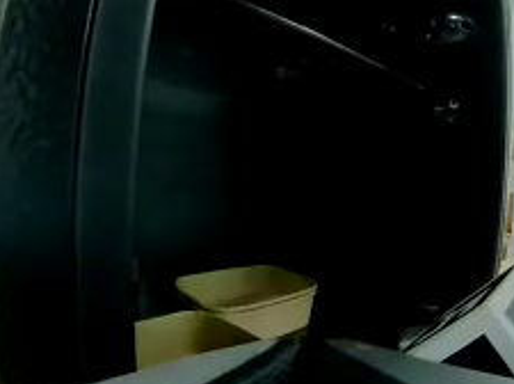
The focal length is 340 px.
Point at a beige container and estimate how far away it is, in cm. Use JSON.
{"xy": [270, 305], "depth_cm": 36.9}
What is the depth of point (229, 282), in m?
0.441
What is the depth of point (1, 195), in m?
0.066
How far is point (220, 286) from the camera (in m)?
0.426
